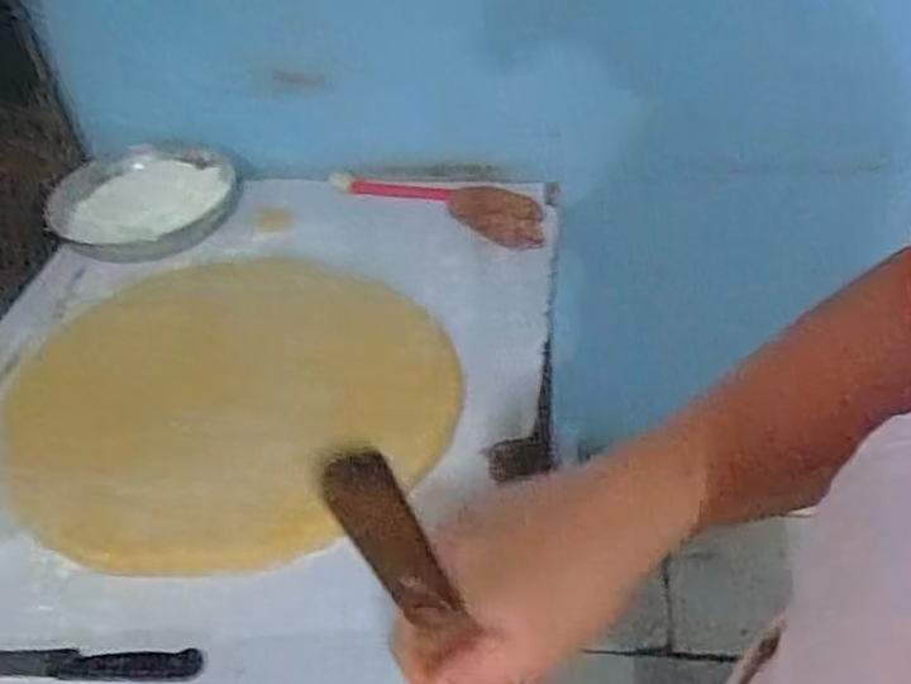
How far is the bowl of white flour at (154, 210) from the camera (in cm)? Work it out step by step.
Edges: (49, 229), (238, 169)
Real size ≈ 27.0 cm
Size in pixels = √((238 − 49)² + (229 − 169)²) = 198 px
Focal length ≈ 830 px
Distance from the camera = focal length × real size ÷ size in pixels = 830 × 27.0 ÷ 198 = 113.2 cm
